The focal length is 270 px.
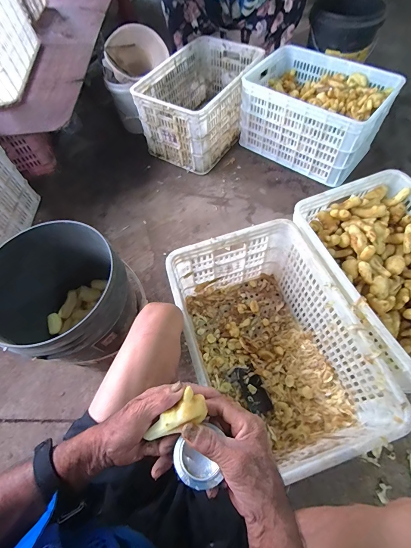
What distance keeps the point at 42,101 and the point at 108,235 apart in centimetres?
62.1

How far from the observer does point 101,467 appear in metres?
0.326

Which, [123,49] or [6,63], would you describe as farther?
[123,49]

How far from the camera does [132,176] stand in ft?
4.157

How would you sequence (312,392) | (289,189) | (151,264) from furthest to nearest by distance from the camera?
(289,189)
(151,264)
(312,392)

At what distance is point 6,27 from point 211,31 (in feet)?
2.929

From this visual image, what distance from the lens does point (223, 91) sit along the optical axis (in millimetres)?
1068

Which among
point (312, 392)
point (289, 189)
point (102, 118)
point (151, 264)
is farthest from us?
point (102, 118)

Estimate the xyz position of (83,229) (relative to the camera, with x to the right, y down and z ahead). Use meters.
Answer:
(-0.298, -0.108, 0.671)

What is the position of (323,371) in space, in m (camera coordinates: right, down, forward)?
(0.318, 0.263, 0.740)

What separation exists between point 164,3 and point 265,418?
62.91 inches

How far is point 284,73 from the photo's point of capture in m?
1.276

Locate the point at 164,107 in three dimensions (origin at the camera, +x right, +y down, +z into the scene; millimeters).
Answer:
(-162, -653, 1078)

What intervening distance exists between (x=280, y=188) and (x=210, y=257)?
2.061 ft

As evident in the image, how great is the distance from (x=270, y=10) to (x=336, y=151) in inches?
28.09

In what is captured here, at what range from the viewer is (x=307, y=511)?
17.87 inches

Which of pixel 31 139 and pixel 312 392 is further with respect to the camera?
pixel 31 139

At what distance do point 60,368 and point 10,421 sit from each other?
0.631ft

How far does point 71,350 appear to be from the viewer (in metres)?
0.582

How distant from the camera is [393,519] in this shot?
352 millimetres

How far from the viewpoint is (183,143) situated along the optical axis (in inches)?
46.58

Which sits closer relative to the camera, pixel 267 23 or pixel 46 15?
pixel 267 23

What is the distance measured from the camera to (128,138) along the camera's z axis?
139.4 cm
